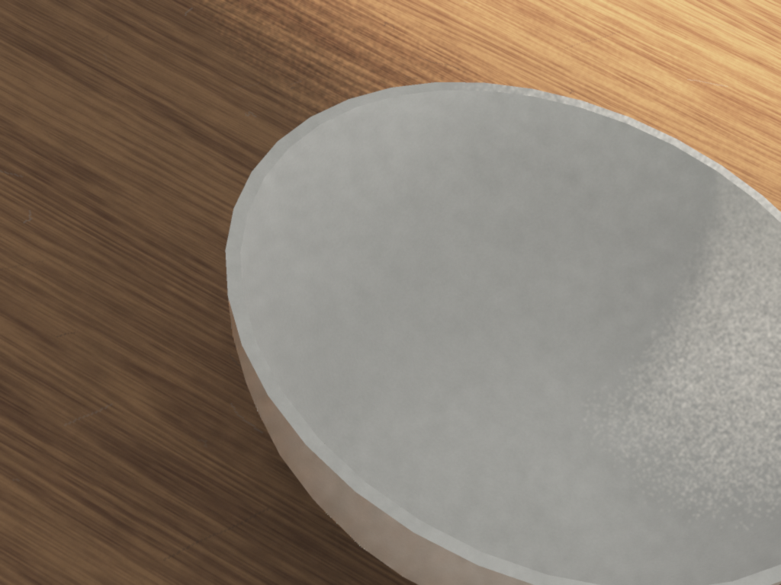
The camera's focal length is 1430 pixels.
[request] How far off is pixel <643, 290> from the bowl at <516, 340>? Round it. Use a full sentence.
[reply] A string stretched from the bowl at <516, 340> to pixel <643, 290> would measure 3 centimetres.
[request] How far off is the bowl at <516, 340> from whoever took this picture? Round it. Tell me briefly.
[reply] The scene depth at the bowl at <516, 340> is 36 centimetres.
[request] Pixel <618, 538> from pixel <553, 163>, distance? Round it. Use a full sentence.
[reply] In the real scene, pixel <618, 538> and pixel <553, 163> are separated by 9 centimetres, point to point.
